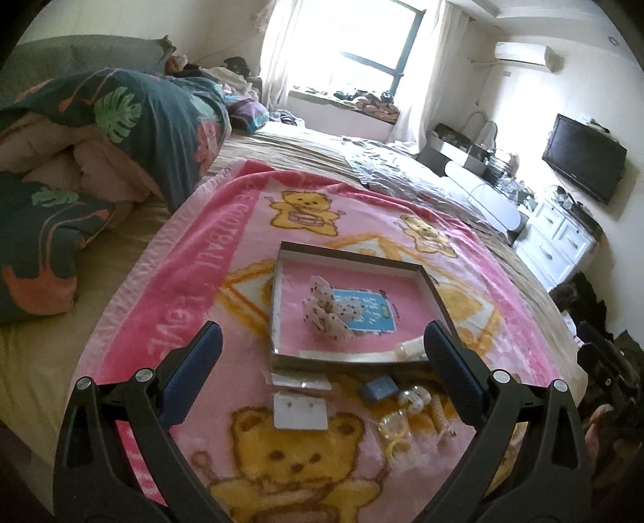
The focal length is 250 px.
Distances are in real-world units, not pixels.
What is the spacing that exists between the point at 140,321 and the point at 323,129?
285.3 cm

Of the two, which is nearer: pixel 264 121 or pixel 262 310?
pixel 262 310

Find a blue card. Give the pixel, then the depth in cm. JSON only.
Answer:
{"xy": [372, 307], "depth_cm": 41.3}

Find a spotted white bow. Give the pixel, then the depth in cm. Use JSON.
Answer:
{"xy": [328, 314], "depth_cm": 34.9}

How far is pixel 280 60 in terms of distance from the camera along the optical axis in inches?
79.64

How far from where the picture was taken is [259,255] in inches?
17.76

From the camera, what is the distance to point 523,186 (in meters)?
1.616

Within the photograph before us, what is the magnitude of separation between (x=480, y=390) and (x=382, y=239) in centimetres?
57.7

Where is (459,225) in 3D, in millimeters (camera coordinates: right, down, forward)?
(558, -127, 887)

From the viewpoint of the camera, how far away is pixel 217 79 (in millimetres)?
1593

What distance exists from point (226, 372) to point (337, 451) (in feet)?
0.528

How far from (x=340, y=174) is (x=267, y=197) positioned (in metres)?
0.435

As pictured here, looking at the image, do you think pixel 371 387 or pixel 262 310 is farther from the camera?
pixel 262 310

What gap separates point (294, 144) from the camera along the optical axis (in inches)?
46.30

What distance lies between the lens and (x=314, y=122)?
2571 millimetres

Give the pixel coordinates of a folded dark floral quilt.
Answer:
(120,132)

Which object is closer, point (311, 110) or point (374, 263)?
point (374, 263)

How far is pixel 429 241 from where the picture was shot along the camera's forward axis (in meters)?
0.701

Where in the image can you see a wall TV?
(583, 159)

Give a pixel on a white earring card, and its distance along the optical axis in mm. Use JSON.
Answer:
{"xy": [300, 410], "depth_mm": 236}

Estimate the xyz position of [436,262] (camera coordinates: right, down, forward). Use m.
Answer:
(0.306, 0.017, 0.609)

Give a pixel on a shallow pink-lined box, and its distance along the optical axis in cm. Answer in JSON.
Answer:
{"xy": [436, 295], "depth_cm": 43.9}

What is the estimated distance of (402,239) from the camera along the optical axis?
2.138ft
